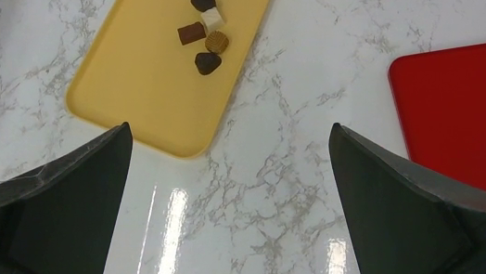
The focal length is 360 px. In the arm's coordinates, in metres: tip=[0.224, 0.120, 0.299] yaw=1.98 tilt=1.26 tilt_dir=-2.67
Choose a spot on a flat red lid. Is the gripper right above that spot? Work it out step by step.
Flat red lid: at (466, 112)
Going straight down, the gripper lands at: (277, 196)
Offset right in the picture ≈ 0.217 m
Offset up in the picture ≈ 0.085 m
Picture right, in the arm's axes = (cos(yaw), sin(yaw)) = (cos(1.98), sin(1.98)) = (-0.398, 0.917)
Picture up, in the arm's axes = (-sin(yaw), cos(yaw)) = (-0.917, -0.398)
Move = offset right · picture right + offset up · picture up = 0.217 · (-0.398, 0.917) + 0.085 · (-0.917, -0.398) = (-0.164, 0.165) m
Goal = tip + move = (0.224, 0.120) + (-0.164, 0.165) = (0.060, 0.285) m
Distance to move = √((-0.164)² + 0.165²) = 0.233 m
Lined up (within 0.02 m)? 0.233 ≥ 0.02, so no
